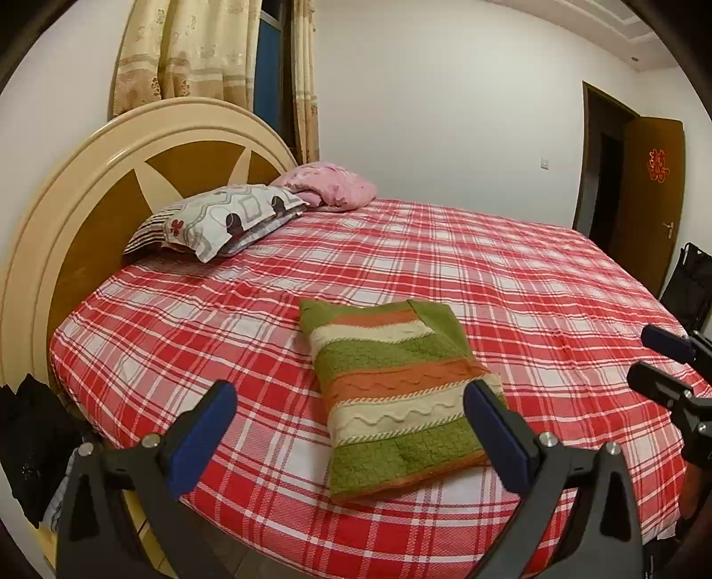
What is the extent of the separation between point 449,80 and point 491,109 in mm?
415

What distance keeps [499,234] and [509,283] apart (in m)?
0.478

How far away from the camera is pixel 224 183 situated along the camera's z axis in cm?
99.9

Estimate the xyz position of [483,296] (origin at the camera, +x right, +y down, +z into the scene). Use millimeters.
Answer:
(288, -15, 529)

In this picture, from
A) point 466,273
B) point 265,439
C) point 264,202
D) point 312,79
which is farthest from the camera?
point 312,79

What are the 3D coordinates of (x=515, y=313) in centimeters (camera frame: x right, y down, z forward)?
(34.2, 1.9, 48.1)

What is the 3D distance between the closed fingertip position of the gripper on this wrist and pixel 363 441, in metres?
0.125

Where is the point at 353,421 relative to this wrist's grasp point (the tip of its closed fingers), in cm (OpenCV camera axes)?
(0.5, 7.1, 9.9)

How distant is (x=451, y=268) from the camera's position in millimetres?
633

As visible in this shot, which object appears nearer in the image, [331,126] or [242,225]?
[242,225]

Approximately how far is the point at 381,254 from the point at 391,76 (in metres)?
1.824

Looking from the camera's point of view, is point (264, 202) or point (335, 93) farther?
point (335, 93)

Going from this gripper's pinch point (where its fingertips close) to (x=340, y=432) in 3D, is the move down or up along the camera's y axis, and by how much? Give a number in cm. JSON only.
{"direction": "down", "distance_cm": 8.0}

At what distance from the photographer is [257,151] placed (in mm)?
1152

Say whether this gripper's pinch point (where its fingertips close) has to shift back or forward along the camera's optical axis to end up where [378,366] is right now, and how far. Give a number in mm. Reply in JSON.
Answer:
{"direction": "forward", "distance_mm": 156}

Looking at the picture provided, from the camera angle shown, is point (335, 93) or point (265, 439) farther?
point (335, 93)

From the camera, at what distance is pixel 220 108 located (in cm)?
81.3

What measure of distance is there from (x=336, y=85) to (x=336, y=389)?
2.172 meters

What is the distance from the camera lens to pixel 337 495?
188mm

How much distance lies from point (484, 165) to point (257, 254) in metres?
2.015

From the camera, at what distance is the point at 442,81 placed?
1.502 meters

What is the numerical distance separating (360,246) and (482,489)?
0.643m

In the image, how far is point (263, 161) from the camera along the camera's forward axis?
1.223 metres

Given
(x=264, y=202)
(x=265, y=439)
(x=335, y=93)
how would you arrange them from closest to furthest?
(x=265, y=439), (x=264, y=202), (x=335, y=93)

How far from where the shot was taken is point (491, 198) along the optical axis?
1940 millimetres

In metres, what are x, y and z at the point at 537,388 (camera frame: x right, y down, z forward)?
(0.266, 0.118, 0.300)

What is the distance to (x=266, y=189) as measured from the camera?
834 mm
